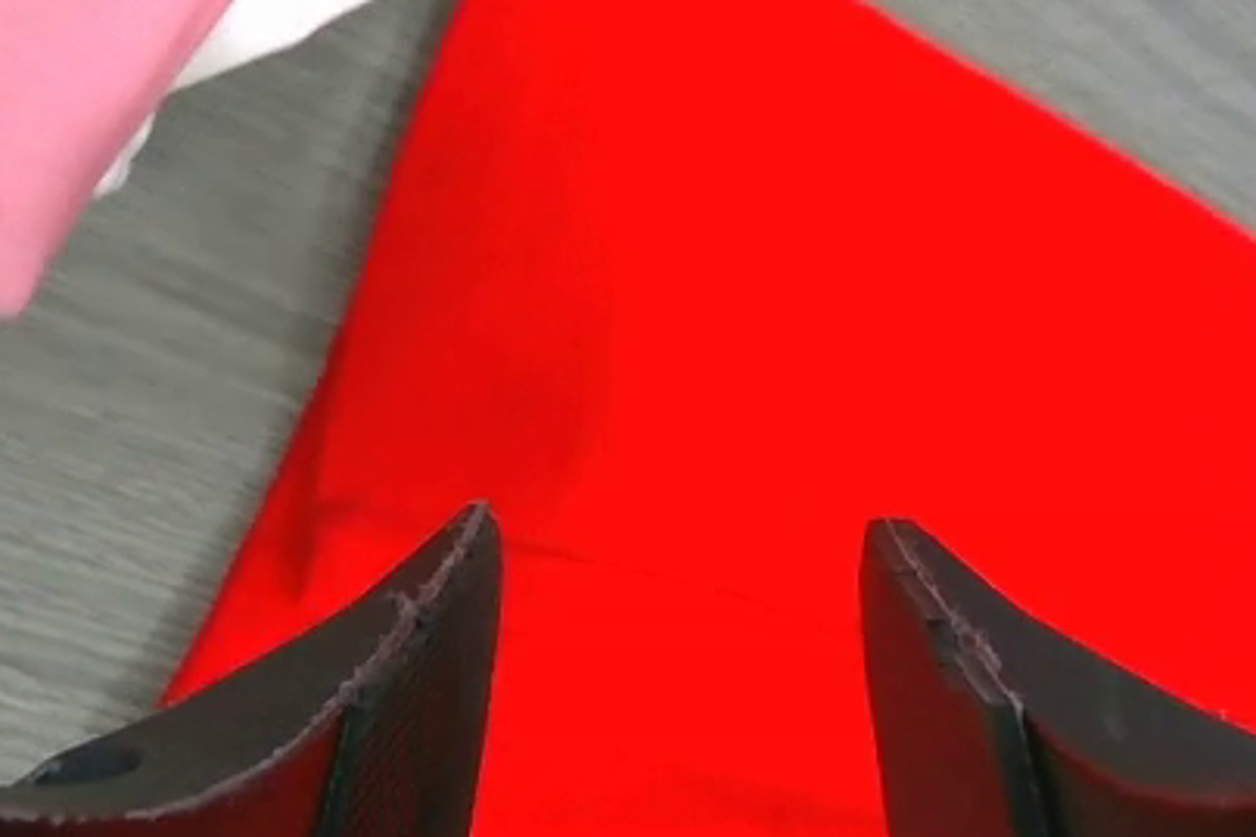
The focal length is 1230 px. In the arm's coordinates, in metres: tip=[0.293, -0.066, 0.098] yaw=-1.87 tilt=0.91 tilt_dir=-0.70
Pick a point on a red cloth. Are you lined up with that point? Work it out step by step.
Red cloth: at (738, 278)
Where the gripper would land if it went straight down: (483, 466)
Gap right in the image ≈ 0.053 m
Gap up in the image ≈ 0.035 m
Image right, in the arm's axes = (cos(yaw), sin(yaw)) = (cos(-1.87), sin(-1.87)) = (-0.295, -0.956)
Image up, in the arm's axes = (-sin(yaw), cos(yaw)) = (0.956, -0.295)
Move = gap right * image right + gap up * image up = 0.053 * (-0.295, -0.956) + 0.035 * (0.956, -0.295) = (0.018, -0.061) m
Target = tip + move = (0.293, -0.066) + (0.018, -0.061) = (0.311, -0.127) m
Distance to move = sqrt(0.018^2 + (-0.061)^2) = 0.064 m
Lined up (within 0.02 m)? 0.064 >= 0.02, so no
